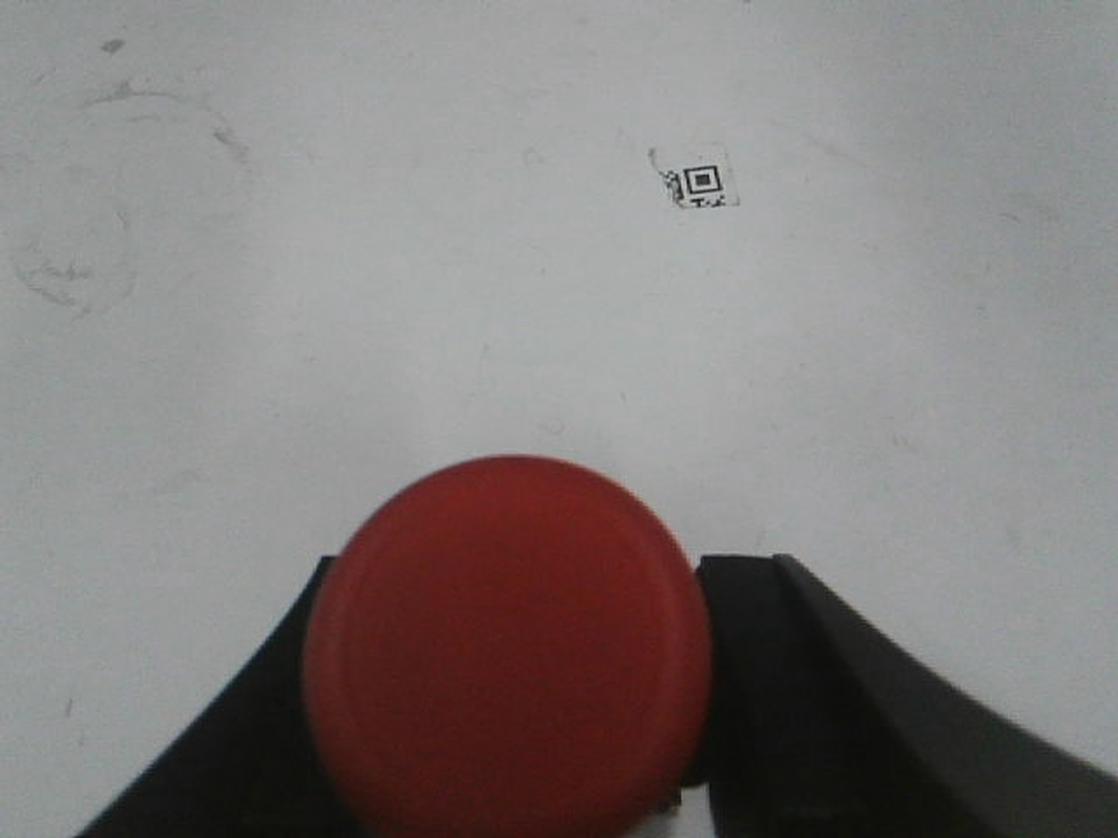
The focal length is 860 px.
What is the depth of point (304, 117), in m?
0.20
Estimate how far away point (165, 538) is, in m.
0.16
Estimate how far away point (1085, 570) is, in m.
0.15
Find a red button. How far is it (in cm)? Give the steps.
Pixel: (507, 659)
Opposite edges: (306, 646), (710, 646)
Size in pixels = 710 - 306 = 404 px
Real size ≈ 3.9 cm
Depth = focal length × real size / size in pixels = 860 × 3.9 / 404 = 8.3 cm
